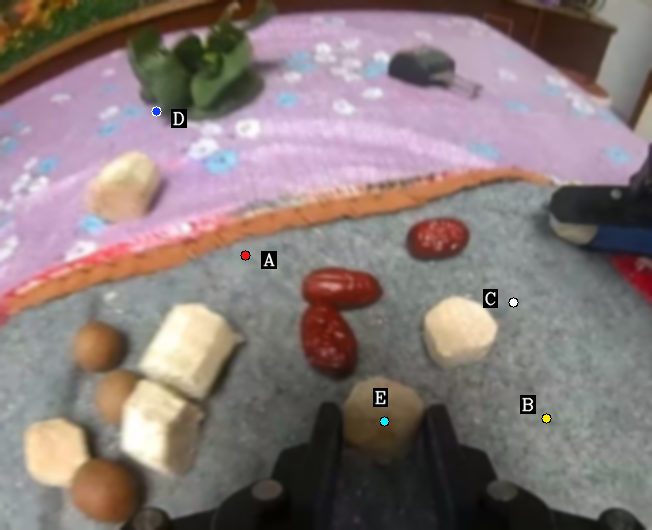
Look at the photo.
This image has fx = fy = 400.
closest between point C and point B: Point B.
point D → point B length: 37.2 cm.
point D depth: 32.4 cm.
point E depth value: 11.0 cm.
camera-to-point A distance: 18.2 cm.
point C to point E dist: 9.1 cm.
